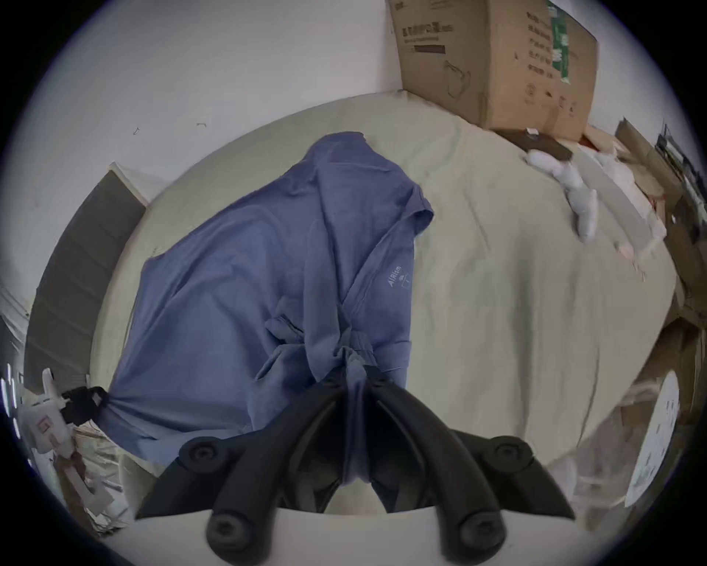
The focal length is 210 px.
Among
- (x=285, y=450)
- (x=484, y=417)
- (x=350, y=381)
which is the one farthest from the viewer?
(x=484, y=417)

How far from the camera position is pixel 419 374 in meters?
0.161

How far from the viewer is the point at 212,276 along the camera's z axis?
0.251 metres

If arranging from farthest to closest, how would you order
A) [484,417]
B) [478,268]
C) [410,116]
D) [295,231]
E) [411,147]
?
[410,116] → [411,147] → [295,231] → [478,268] → [484,417]

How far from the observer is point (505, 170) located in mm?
266

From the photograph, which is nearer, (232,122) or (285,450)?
(285,450)

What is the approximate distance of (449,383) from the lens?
0.151m

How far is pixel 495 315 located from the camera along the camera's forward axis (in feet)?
0.553

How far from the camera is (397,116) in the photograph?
1.450 feet

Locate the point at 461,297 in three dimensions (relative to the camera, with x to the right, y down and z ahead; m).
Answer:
(0.105, 0.014, 0.185)

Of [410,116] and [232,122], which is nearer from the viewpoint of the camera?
[410,116]

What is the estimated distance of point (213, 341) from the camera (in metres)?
0.208

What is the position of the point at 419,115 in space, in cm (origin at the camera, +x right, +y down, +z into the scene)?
(18.1, -45.8, 43.1)

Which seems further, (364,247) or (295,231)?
(295,231)

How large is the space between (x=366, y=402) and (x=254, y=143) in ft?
2.603

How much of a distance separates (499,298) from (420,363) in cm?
10.4

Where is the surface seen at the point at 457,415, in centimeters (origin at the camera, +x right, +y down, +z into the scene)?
(8.5, 10.8, 13.6)

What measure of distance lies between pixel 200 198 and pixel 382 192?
50.5 centimetres

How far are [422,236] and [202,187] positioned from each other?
64.1 cm

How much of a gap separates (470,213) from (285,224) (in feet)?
0.802

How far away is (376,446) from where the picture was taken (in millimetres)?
74

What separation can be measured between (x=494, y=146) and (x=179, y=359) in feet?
2.177

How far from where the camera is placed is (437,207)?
0.806 ft
